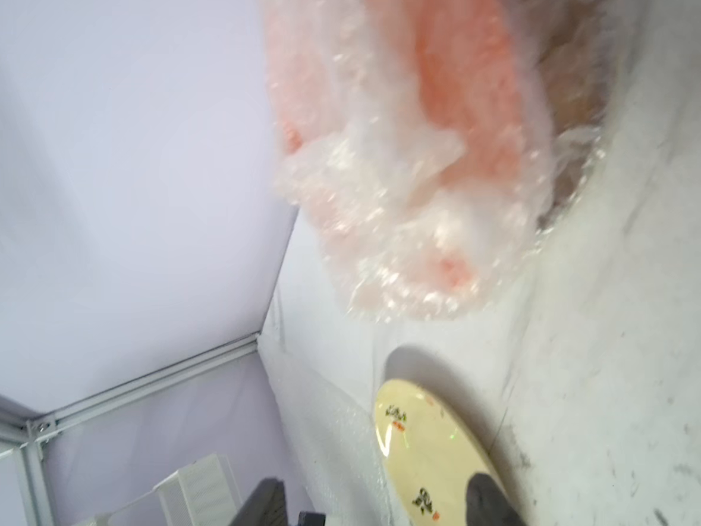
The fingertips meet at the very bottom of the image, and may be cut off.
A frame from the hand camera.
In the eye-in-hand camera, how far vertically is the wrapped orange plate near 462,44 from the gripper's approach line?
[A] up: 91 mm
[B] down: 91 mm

A

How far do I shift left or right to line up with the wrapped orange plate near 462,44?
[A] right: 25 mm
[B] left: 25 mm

A

